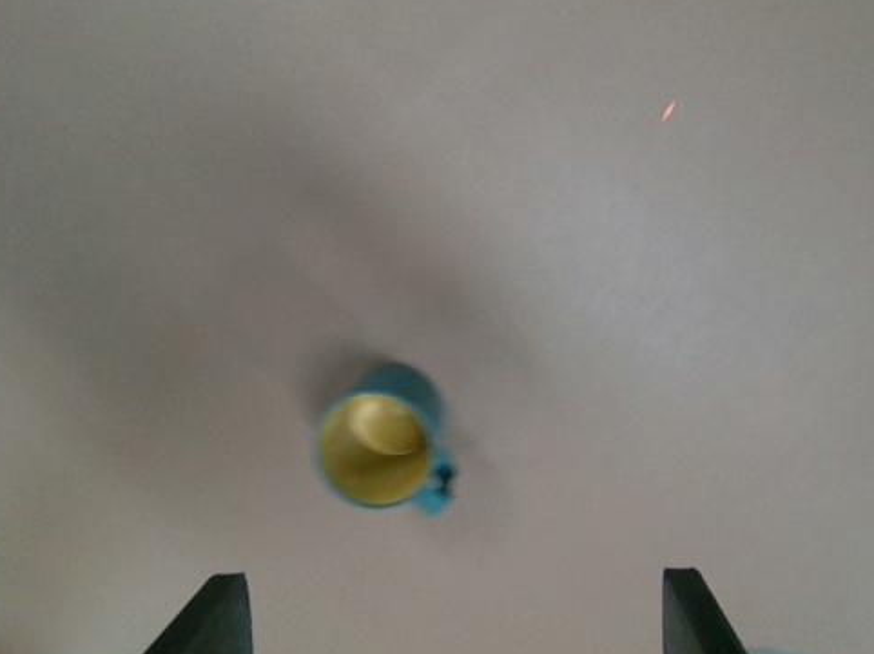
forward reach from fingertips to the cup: 36.4 cm
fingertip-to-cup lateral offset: left 8.0 cm
